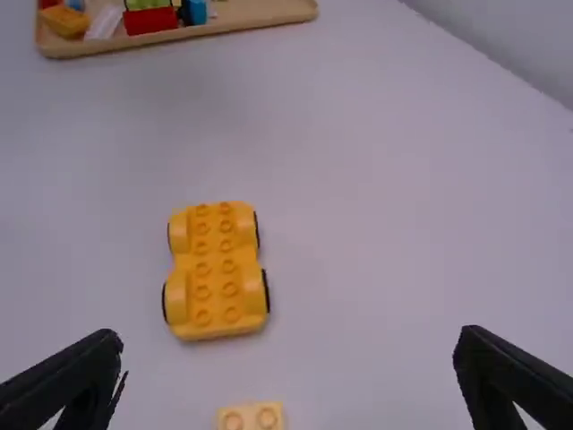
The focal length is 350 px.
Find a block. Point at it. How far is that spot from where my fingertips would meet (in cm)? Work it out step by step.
Where the fingertips would meet: at (290, 347), depth ≈ 9.5 cm
Block: at (252, 417), depth ≈ 17.0 cm
Ahead = object depth - fingertip depth = 17.0 - 9.5 = 7.5 cm
Right of the fingertips ≈ -1.8 cm
Down from the fingertips ≈ 6.1 cm
Total distance = sqrt(ahead^2 + right^2 + down^2) = sqrt(7.5^2 + (-1.8)^2 + 6.1^2) = 9.8 cm
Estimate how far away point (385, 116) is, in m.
0.359
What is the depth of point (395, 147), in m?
0.329
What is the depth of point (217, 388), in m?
0.194
